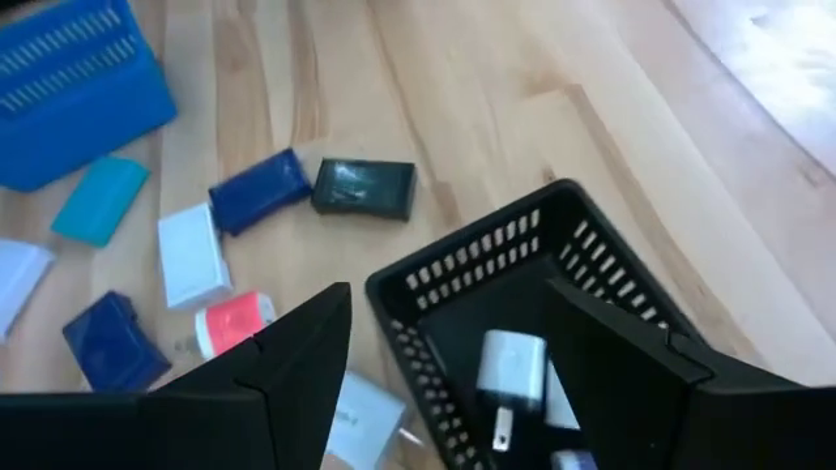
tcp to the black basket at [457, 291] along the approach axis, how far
11 cm
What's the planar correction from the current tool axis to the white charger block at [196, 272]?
left 14 cm, down 5 cm
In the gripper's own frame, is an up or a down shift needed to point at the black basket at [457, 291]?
down
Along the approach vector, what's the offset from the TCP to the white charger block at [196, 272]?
13 cm
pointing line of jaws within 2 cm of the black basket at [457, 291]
no
